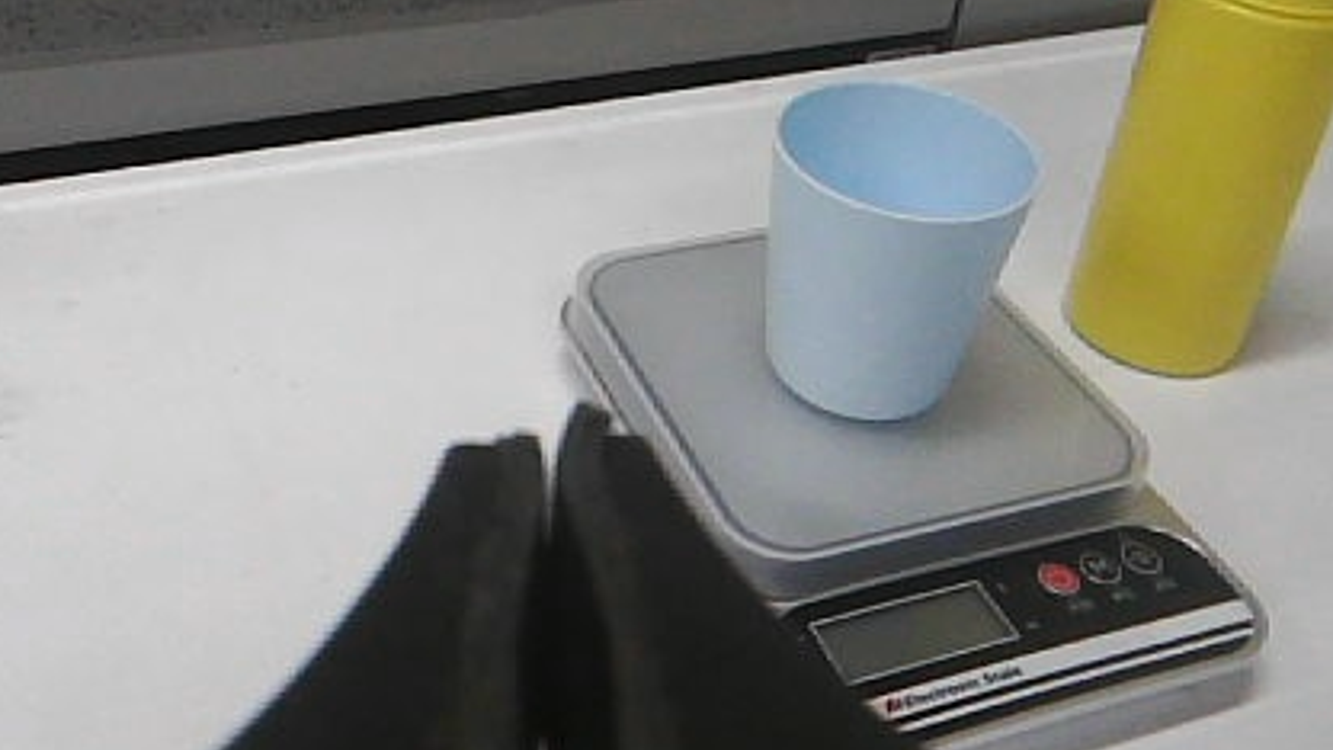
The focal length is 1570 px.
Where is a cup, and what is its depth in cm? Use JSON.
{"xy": [895, 254], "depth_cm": 42.9}
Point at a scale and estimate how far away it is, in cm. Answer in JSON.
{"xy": [930, 479], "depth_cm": 45.8}
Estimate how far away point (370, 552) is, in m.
0.467
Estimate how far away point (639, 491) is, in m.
0.109
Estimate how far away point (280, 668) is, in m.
0.428
